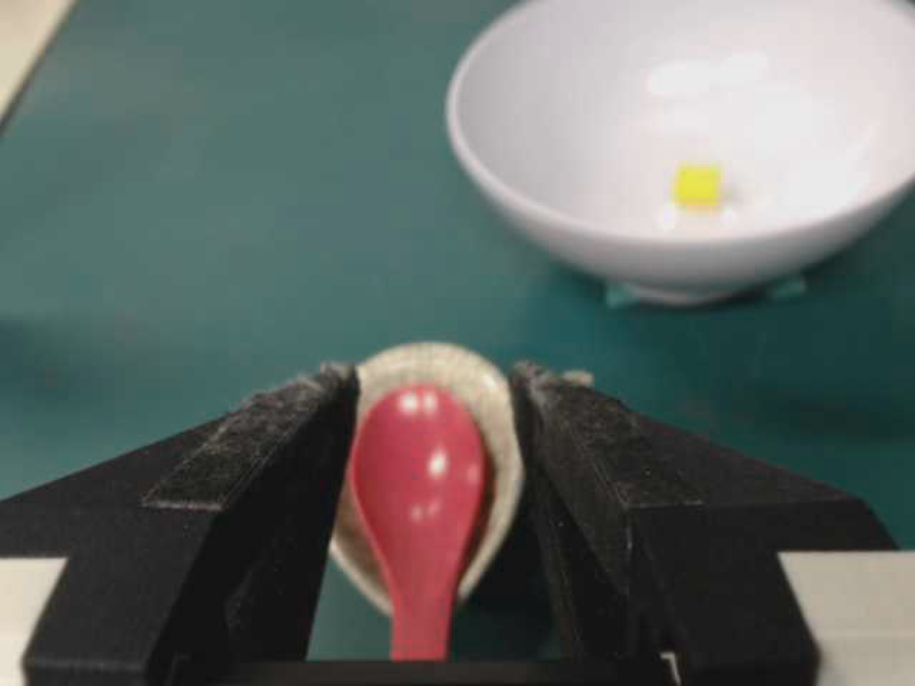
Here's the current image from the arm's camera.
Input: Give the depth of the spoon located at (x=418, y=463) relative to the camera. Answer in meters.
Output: 0.254 m
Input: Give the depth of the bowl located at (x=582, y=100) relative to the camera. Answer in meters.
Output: 0.351 m
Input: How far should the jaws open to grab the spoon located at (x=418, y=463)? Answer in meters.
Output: 0.029 m
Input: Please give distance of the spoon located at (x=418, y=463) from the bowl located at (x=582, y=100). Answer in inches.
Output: 6.7 in
